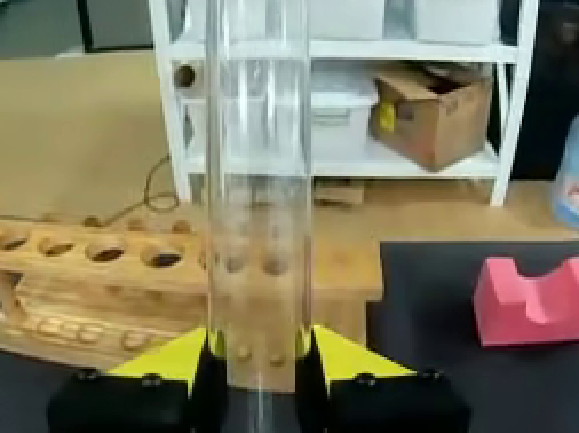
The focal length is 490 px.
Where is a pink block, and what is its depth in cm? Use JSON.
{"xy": [559, 308], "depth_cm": 25.3}
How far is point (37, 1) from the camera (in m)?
3.31
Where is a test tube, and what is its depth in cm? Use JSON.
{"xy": [257, 63], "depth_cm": 9.7}
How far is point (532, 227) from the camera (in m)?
1.49
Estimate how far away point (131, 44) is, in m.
3.40
